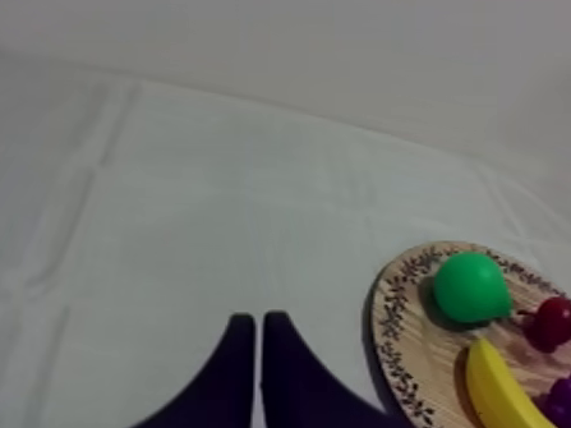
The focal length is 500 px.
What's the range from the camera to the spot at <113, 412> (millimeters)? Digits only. 267
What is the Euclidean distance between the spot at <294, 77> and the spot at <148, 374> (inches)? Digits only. 19.3
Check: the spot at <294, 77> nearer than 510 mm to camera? nope
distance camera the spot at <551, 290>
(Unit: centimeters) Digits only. 53.0
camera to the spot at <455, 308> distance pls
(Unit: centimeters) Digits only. 41.2
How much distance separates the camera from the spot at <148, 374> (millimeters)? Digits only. 298
